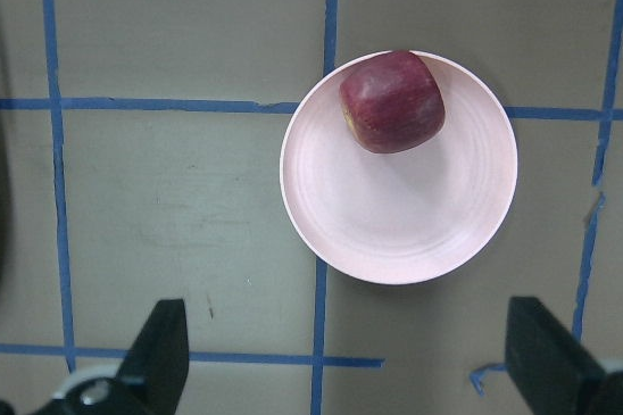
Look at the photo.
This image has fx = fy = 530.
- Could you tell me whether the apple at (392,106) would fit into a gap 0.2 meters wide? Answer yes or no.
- yes
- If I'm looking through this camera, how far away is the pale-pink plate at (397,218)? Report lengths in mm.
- The camera is 473 millimeters from the pale-pink plate at (397,218).
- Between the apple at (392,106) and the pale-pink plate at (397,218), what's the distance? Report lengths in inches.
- approx 5.0 inches
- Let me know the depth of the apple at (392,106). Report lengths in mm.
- 383 millimeters or so.
